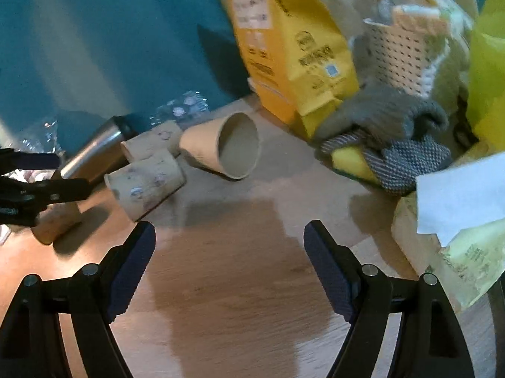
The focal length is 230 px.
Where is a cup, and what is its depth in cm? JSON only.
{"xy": [225, 146], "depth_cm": 25.7}
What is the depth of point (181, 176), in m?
0.282
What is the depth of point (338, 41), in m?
0.209
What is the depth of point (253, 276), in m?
0.171
